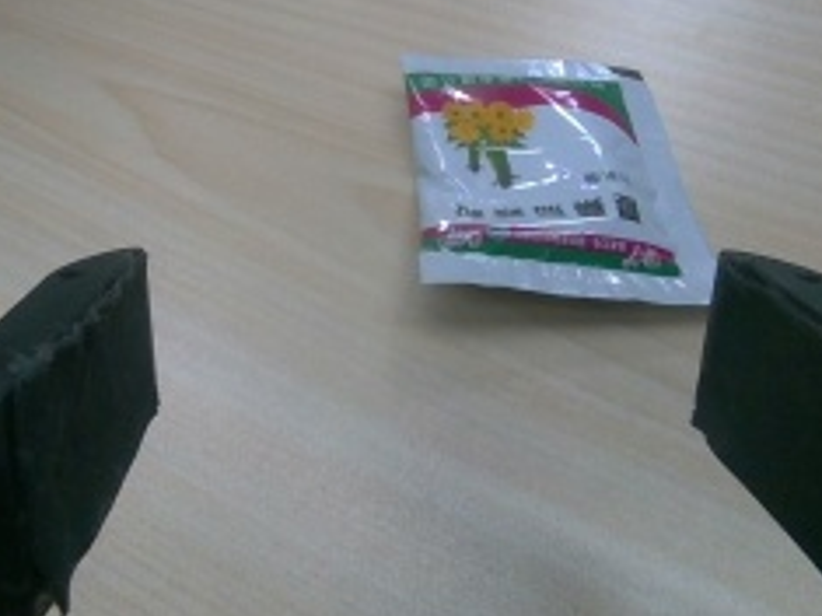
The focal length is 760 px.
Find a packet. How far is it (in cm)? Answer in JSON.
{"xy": [547, 183], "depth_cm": 18.1}
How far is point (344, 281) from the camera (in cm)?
17.6
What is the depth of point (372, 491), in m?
0.146
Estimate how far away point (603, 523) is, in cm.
14.1
